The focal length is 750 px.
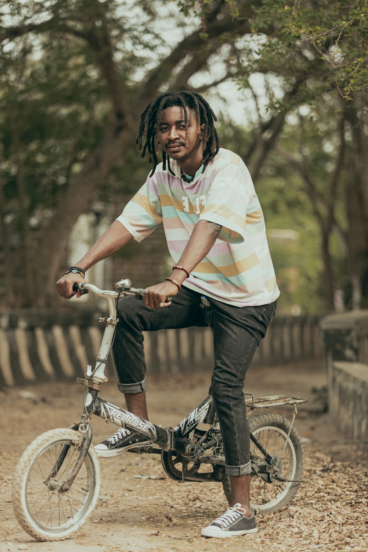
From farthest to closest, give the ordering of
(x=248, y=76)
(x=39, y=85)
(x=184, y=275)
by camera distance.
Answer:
(x=39, y=85)
(x=248, y=76)
(x=184, y=275)

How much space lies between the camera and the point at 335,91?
5.57 metres

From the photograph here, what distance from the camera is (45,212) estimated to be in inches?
504

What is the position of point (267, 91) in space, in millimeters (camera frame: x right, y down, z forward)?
(878, -1939, 7910)

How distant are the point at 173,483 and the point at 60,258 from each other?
6.56m

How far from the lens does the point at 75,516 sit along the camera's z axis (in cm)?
384

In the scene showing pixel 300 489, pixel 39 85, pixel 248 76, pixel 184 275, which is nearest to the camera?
pixel 184 275

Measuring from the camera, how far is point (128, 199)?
1316 cm

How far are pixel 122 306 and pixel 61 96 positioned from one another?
859 cm

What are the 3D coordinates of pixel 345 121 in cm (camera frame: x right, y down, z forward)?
(292, -279, 1358)

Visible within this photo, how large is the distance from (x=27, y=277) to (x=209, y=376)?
3.24 meters

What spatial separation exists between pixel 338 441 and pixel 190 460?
3.19 metres

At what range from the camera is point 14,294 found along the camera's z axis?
1173cm

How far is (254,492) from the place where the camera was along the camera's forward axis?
4781 mm

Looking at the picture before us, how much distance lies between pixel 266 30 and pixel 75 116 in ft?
15.2

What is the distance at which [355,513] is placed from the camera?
4344 mm

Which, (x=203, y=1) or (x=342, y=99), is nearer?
(x=203, y=1)

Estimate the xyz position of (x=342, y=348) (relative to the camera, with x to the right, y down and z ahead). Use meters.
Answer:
(1.75, 0.80, 8.30)

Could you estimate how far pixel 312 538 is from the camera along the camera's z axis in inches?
153

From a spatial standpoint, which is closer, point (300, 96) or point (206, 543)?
point (206, 543)

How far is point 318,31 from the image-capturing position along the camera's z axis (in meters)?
5.00

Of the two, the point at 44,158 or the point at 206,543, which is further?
the point at 44,158

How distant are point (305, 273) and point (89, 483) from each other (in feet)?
75.5
